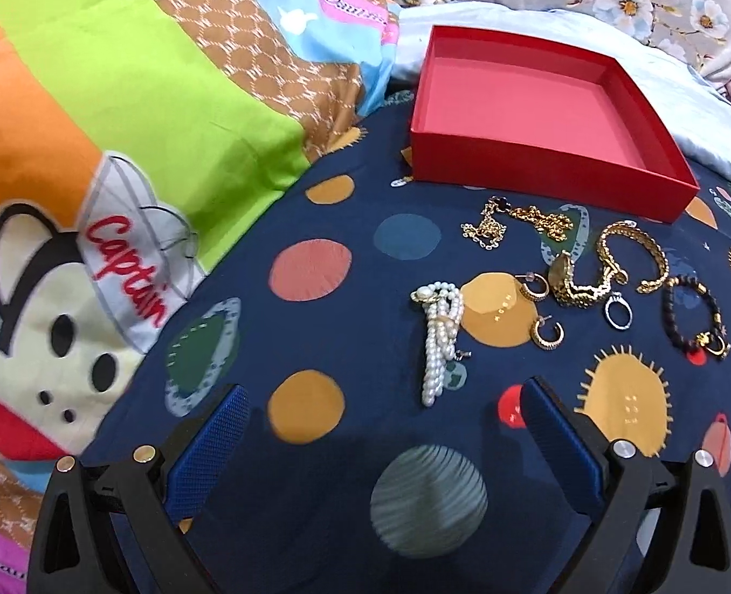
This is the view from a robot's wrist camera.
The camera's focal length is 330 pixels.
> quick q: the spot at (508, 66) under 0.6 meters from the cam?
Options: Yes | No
Yes
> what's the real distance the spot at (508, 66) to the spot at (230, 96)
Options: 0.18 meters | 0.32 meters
0.32 meters
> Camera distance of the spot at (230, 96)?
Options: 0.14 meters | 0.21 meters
0.21 meters
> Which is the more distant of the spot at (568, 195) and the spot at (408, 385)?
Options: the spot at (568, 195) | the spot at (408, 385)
the spot at (568, 195)
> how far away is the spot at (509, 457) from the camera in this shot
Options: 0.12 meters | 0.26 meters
0.12 meters
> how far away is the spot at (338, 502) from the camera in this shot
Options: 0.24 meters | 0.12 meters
0.12 meters
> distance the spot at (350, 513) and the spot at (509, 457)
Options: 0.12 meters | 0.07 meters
0.07 meters
